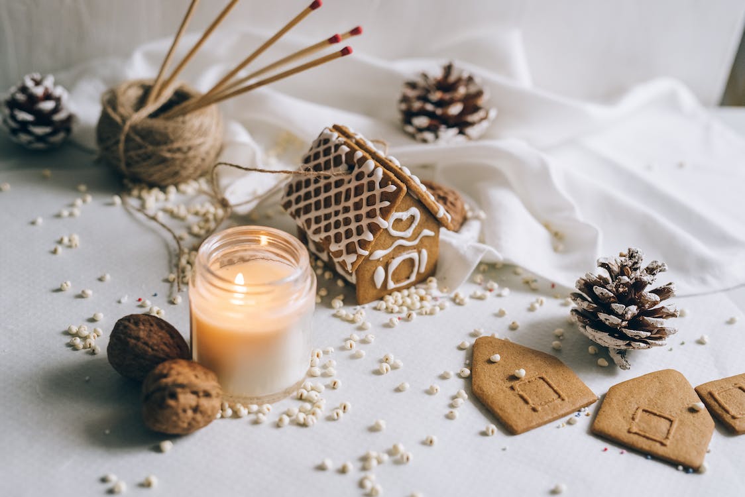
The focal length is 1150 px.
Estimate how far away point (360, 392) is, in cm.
60.2
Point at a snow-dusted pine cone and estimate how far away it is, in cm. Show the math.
Position in the image: (624, 306)
Edge pixels: (619, 254), (630, 366)
Size in pixels = √((630 - 619)² + (366 - 254)²) = 113 px
True size ≈ 6.0 cm
Depth = focal length × true size / size in pixels = 1150 × 6.0 / 113 = 61.1 cm
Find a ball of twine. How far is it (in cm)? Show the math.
Position in the image: (157, 135)
Edge pixels: (99, 118), (218, 151)
Size in pixels = √((218 - 99)² + (151 - 118)²) = 123 px
True size ≈ 7.7 cm
Depth = focal length × true size / size in pixels = 1150 × 7.7 / 123 = 72.0 cm
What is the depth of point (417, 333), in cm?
64.1
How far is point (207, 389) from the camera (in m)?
0.556
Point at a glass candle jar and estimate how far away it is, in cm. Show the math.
Position in the image: (253, 312)
Edge pixels: (248, 226), (258, 401)
Size in pixels = √((258 - 248)² + (401 - 226)²) = 175 px
True size ≈ 8.8 cm
Depth = focal length × true size / size in pixels = 1150 × 8.8 / 175 = 57.8 cm
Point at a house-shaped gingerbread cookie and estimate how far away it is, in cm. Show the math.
Position in the image: (365, 214)
Edge pixels: (310, 148), (421, 279)
Size in pixels = √((421 - 310)² + (279 - 148)²) = 172 px
True size ≈ 9.6 cm
Depth = focal length × true size / size in pixels = 1150 × 9.6 / 172 = 64.2 cm
